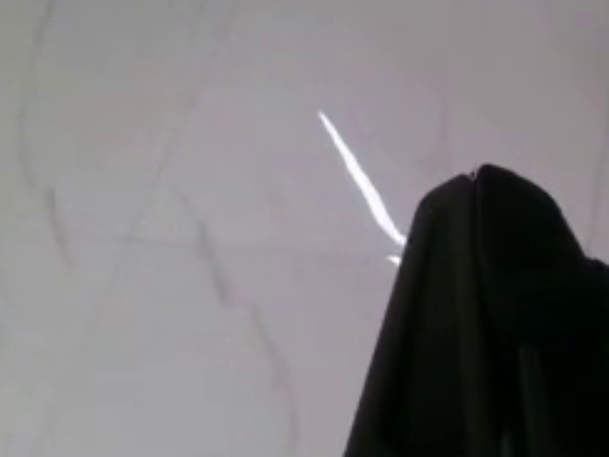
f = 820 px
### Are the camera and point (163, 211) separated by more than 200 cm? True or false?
False

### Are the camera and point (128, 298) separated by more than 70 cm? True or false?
True

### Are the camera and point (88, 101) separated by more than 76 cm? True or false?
True

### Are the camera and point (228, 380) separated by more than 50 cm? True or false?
True

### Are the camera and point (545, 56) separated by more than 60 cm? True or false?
True

